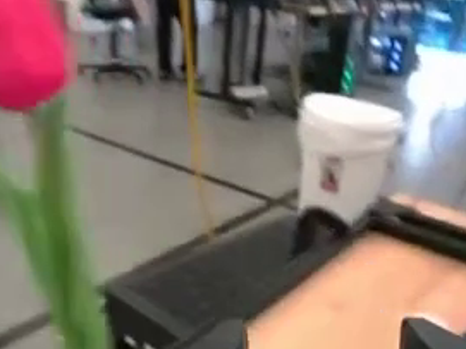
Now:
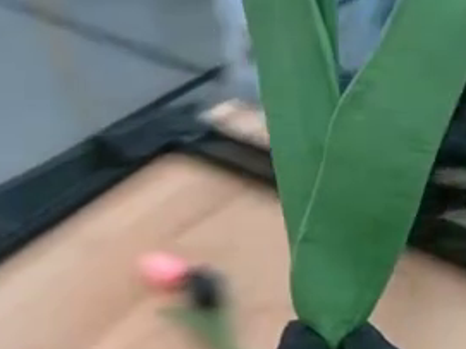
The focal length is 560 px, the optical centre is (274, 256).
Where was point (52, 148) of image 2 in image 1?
[130, 260]
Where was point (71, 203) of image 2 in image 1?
[306, 266]
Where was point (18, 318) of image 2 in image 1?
out of view
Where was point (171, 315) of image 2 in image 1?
out of view
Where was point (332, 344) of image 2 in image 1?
on the gripper
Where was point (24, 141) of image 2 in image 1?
[104, 252]
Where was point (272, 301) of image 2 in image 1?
out of view
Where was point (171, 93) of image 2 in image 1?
[239, 216]
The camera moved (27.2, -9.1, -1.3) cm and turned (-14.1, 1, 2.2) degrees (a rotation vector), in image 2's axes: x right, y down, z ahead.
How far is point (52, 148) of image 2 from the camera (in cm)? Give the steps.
Match in image 1: (130, 260)
Lens distortion: small
Without the rotation = (130, 260) rotated by (14.1, -1, -2.2) degrees = (113, 125)
Parallax in x = 113 - 52 = 61 px
Pixels from centre = 113 - 274 = -161 px
Depth = (focal length * move right - pixels from centre * move ahead) / parallax = (560 * 27.2 - (-161) * (-1.3)) / 61 = (15232 - 209.3) / 61 = 15022.7 / 61 = 246.3 cm
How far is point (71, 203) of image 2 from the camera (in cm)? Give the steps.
Match in image 1: (306, 266)
Lens distortion: small
Without the rotation = (306, 266) rotated by (14.1, -1, -2.2) degrees = (295, 125)
Parallax in x = 295 - 71 = 224 px
Pixels from centre = 295 - 274 = 21 px
Depth = (focal length * move right - pixels from centre * move ahead) / parallax = (560 * 27.2 - 21 * (-1.3)) / 224 = (15232 - (-27.3)) / 224 = 15259.3 / 224 = 68.1 cm
